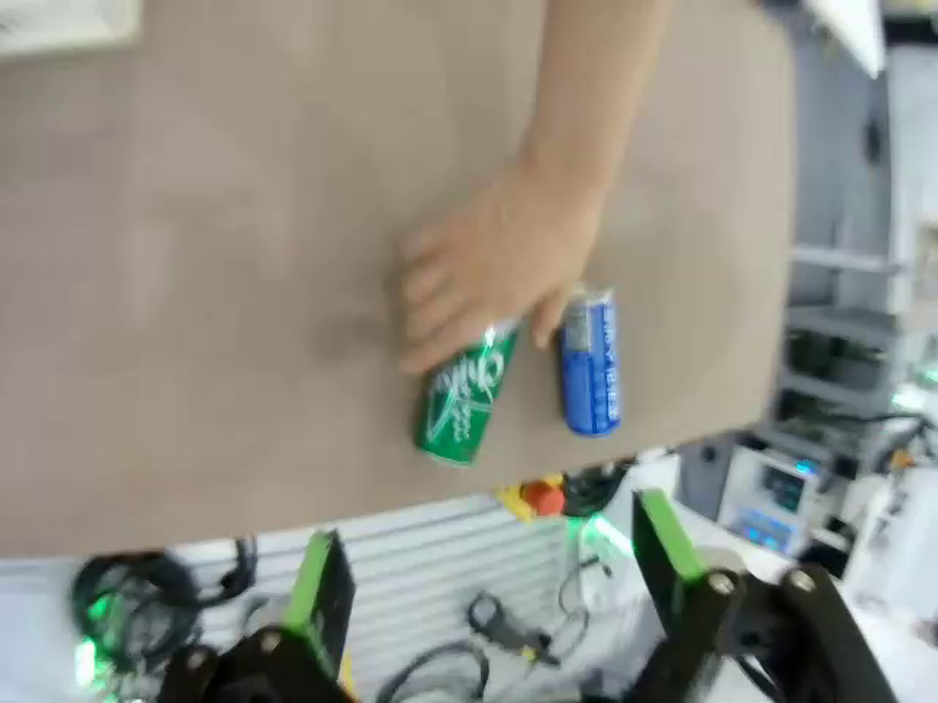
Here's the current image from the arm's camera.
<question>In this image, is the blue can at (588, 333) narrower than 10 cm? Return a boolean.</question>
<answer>True</answer>
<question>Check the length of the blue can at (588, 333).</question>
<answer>It measures roughly 13.5 cm.</answer>
